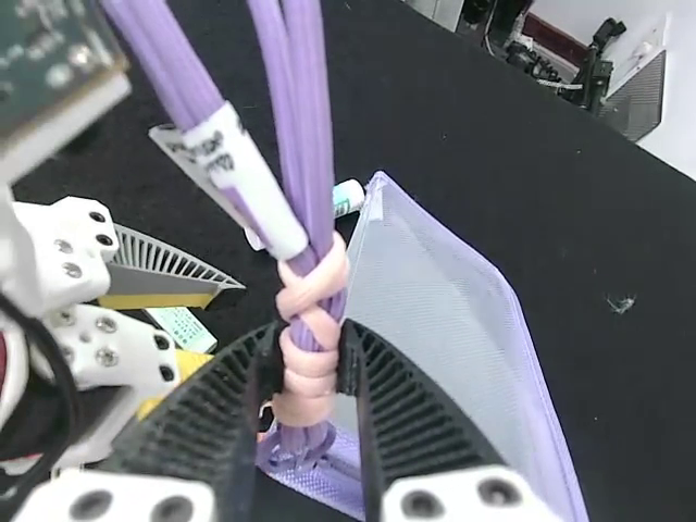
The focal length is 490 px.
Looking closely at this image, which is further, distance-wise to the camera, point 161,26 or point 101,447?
point 101,447

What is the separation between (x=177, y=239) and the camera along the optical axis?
29.8 centimetres

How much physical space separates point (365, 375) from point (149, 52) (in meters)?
0.075

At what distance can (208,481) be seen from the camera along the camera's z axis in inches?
3.06

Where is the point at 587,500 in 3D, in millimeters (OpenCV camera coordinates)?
(144, 145, 290)

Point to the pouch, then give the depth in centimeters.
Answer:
(436, 305), 30.9 centimeters

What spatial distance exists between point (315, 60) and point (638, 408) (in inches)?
13.06

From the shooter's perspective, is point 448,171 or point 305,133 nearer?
point 305,133

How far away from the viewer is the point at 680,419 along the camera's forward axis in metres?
0.325

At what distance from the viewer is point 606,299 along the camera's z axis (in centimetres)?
34.9

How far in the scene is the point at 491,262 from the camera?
338 mm

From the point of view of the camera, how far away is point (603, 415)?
1.028ft

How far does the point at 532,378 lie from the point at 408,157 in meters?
0.172

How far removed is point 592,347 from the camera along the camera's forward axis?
1.086 ft

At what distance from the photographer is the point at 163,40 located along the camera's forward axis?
8.0 cm

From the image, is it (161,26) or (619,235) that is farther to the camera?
(619,235)

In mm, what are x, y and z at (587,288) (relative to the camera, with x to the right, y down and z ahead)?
(173, 24, 349)

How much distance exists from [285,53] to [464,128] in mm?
315
